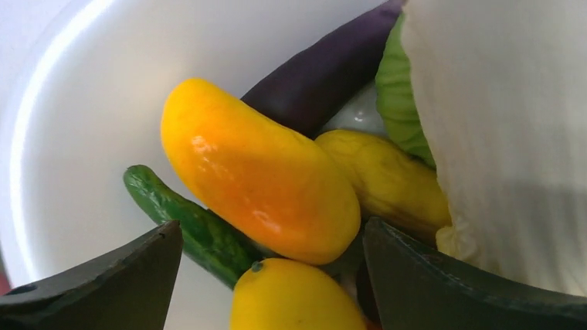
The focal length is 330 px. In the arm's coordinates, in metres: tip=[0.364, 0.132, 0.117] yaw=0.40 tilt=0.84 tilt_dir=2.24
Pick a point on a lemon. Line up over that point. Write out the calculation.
Lemon: at (296, 321)
Going straight down, the gripper lands at: (274, 225)
Offset right in the picture: about 0.012 m
Offset up in the picture: about -0.041 m
Picture right, in the arm's axes = (cos(yaw), sin(yaw)) = (cos(0.40), sin(0.40)) = (0.921, 0.389)
Picture up, in the arm's axes = (-sin(yaw), cos(yaw)) = (-0.389, 0.921)
Move = offset right * picture right + offset up * picture up = 0.012 * (0.921, 0.389) + (-0.041) * (-0.389, 0.921) = (0.027, -0.033) m
Goal = tip + move = (0.364, 0.132) + (0.027, -0.033) = (0.391, 0.099) m
Length of the move = sqrt(0.027^2 + (-0.033)^2) = 0.043 m
Already lined up (within 0.02 m)? 0.043 >= 0.02, so no
